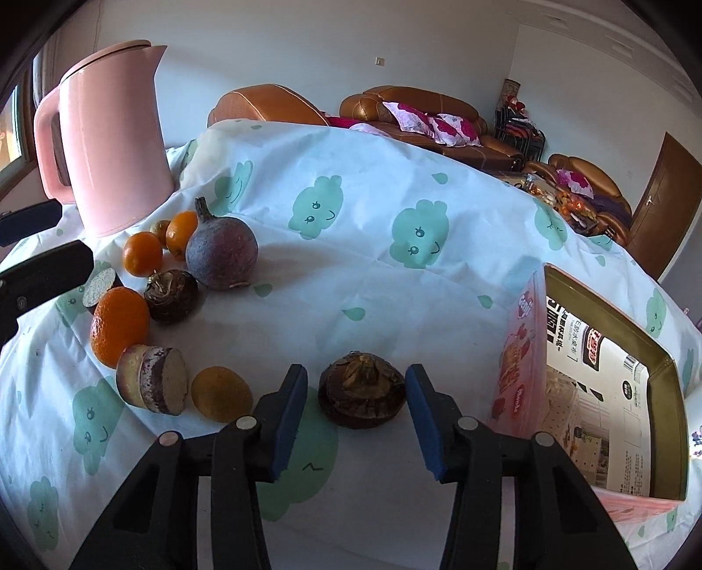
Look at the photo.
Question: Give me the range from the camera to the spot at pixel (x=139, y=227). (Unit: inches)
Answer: 7.3 inches

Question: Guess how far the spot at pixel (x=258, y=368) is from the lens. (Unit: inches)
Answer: 5.3 inches

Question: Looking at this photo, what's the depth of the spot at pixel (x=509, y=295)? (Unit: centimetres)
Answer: 19.5 centimetres

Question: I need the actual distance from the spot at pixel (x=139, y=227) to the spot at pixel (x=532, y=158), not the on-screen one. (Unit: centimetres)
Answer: 425.1 centimetres

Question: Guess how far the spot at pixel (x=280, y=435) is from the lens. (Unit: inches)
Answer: 2.8 inches

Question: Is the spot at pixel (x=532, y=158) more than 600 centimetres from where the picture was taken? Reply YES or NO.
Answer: NO

